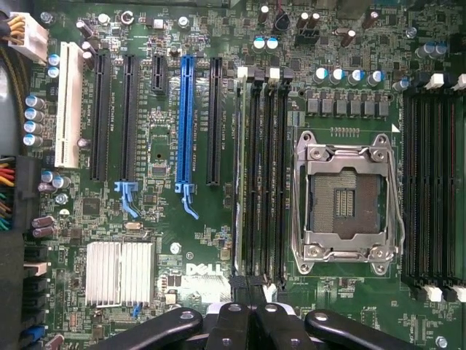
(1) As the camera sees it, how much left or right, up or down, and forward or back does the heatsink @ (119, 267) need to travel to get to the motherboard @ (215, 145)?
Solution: 6.7 cm right / 8.6 cm up / 1.1 cm forward
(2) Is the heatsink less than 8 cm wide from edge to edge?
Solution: yes
